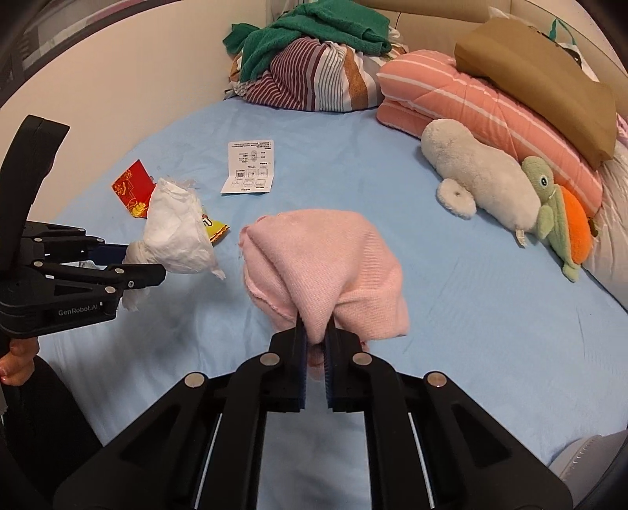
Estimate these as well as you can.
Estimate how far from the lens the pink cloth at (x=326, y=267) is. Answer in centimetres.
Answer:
11.5
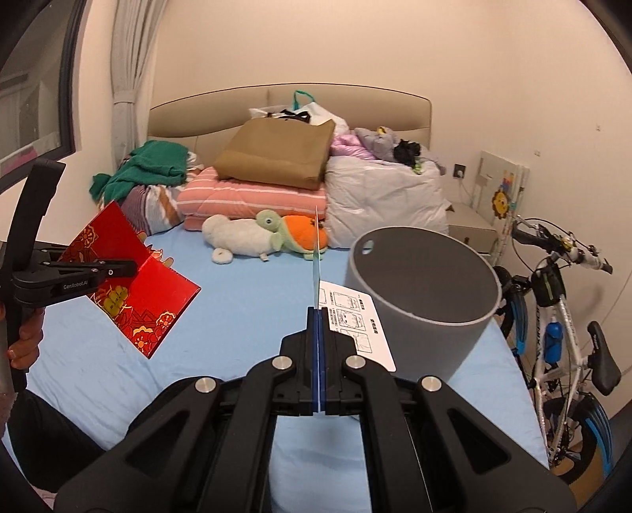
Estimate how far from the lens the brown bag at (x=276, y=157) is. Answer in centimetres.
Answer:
81.6
